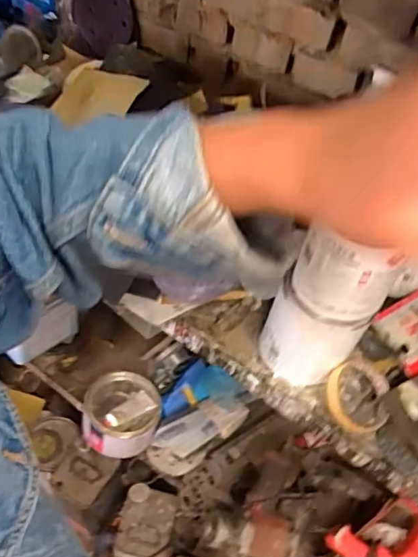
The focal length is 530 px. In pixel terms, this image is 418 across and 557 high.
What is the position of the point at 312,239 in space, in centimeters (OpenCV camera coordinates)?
(9.9, -3.4, 55.4)

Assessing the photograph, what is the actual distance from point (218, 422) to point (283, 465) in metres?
0.162

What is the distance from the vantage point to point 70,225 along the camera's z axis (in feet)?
1.054

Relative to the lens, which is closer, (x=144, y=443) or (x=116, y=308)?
(x=116, y=308)

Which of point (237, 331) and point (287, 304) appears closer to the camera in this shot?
point (287, 304)

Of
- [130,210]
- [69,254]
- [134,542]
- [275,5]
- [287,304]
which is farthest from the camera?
[134,542]

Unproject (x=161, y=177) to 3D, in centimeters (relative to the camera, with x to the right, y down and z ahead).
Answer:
(-2.6, -5.1, 28.8)

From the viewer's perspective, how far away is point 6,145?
347 mm

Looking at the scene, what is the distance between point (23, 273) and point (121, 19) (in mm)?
940

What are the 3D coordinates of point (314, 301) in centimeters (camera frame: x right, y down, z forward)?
(10.7, 2.8, 58.0)

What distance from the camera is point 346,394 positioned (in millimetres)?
672

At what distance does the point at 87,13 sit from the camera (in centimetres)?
112.8

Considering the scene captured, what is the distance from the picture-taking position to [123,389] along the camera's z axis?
1.051 metres

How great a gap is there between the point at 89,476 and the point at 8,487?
1006 mm

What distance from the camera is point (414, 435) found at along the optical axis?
636mm

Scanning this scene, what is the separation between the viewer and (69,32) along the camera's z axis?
1058 millimetres

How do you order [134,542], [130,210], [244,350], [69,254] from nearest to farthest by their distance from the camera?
1. [130,210]
2. [69,254]
3. [244,350]
4. [134,542]

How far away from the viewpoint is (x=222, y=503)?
985mm

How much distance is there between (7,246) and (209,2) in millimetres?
851

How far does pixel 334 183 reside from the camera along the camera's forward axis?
24.8cm

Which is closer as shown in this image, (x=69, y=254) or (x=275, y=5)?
(x=69, y=254)

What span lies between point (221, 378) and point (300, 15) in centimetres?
66.3

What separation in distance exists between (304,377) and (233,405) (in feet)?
1.493
